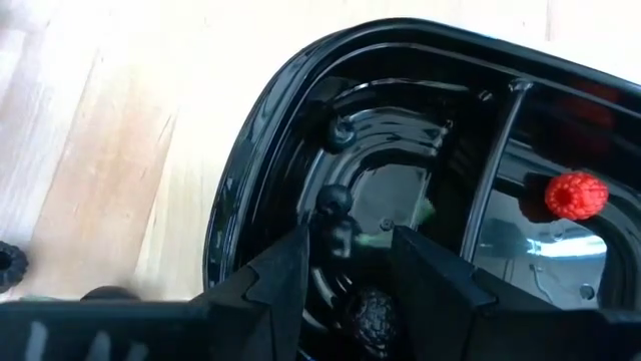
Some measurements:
the red berry at pixel x=575, y=196 forward distance from tips along the approach axis - 4.3 cm
